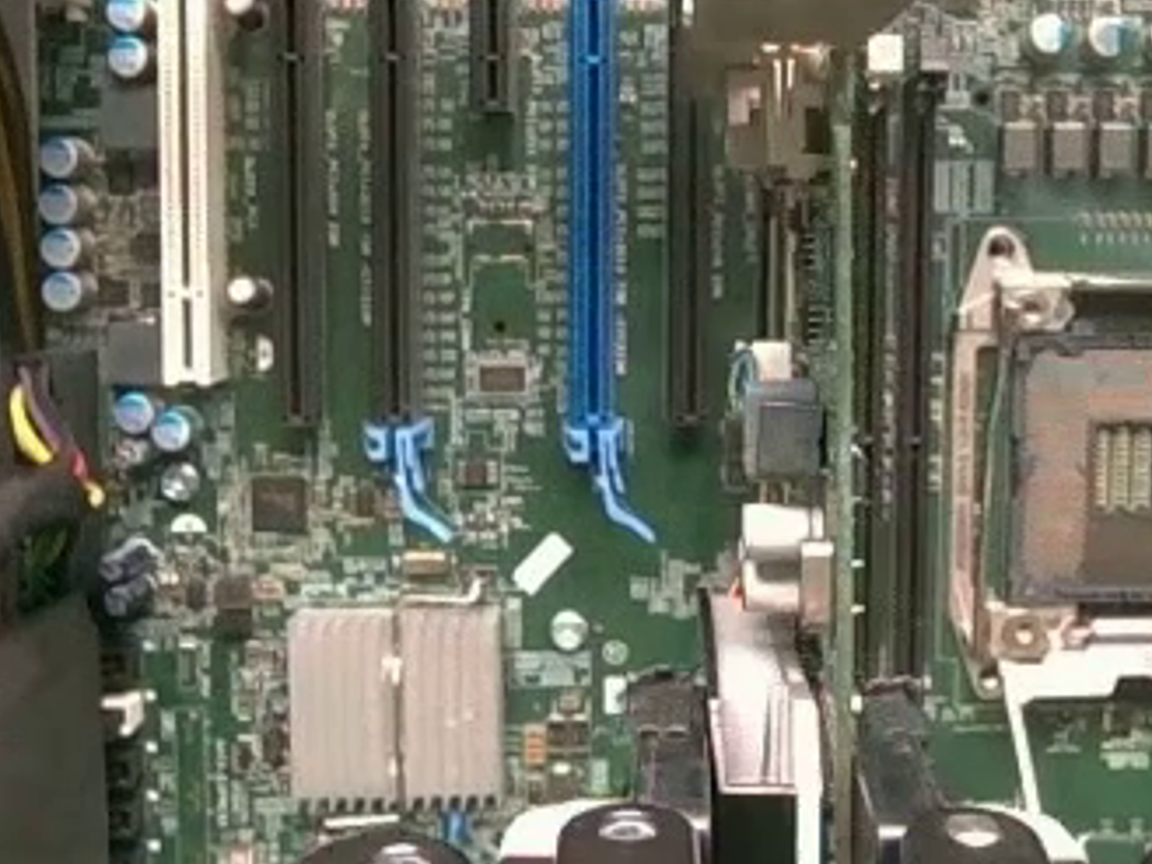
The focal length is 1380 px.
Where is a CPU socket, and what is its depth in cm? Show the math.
Pixel: (1118, 466)
Endpoints: (1116, 695), (1124, 279)
Span in the image = √((1124 - 1116)² + (695 - 279)²) = 416 px
True span ≈ 8.9 cm
Depth = focal length × true span / span in the image = 1380 × 8.9 / 416 = 29.5 cm
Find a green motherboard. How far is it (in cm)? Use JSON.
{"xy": [453, 484], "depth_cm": 29.4}
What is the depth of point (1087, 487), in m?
0.30
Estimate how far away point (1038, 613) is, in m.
0.30
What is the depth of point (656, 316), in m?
0.29
